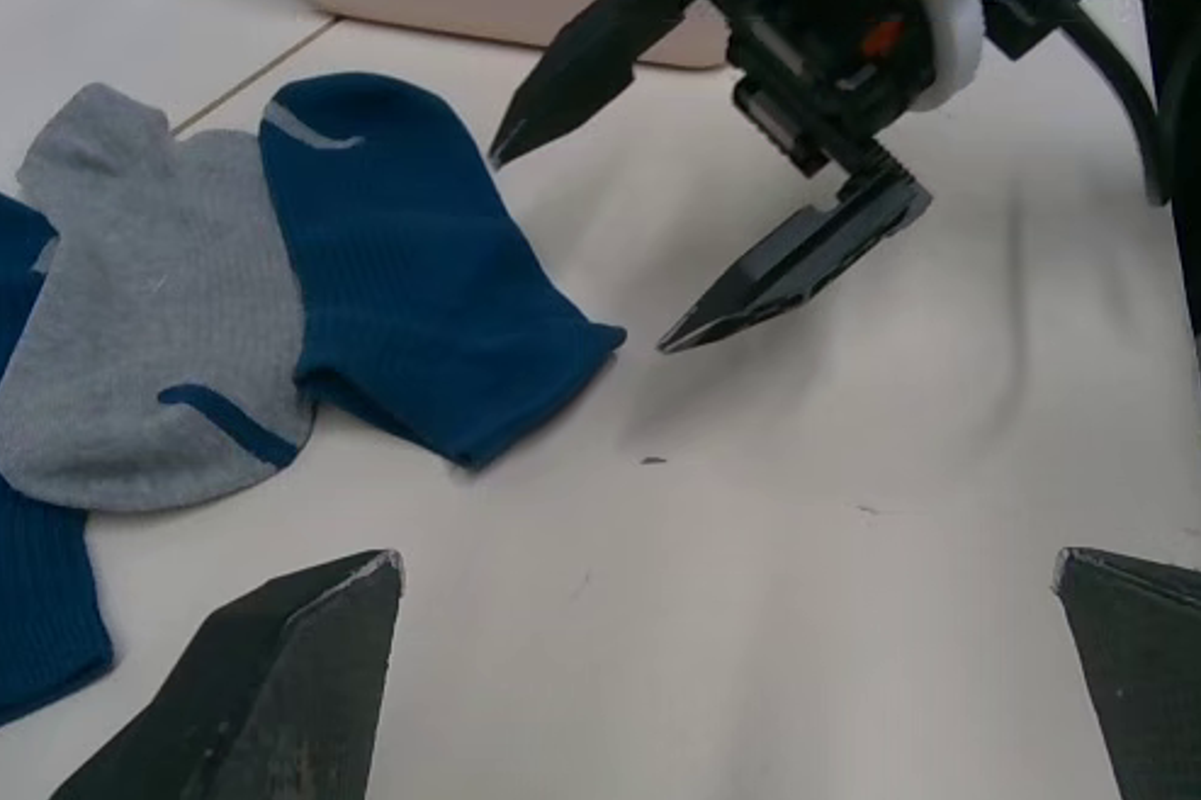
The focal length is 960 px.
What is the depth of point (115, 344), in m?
0.272
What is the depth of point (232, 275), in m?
0.303
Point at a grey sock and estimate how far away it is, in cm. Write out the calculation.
Position in the image: (149, 344)
Edge pixels: (38, 291), (301, 326)
Apparent size = √((301 - 38)² + (326 - 291)²) = 265 px
Real size ≈ 7.2 cm
Distance = focal length × real size / apparent size = 960 × 7.2 / 265 = 26.1 cm
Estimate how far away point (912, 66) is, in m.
0.239
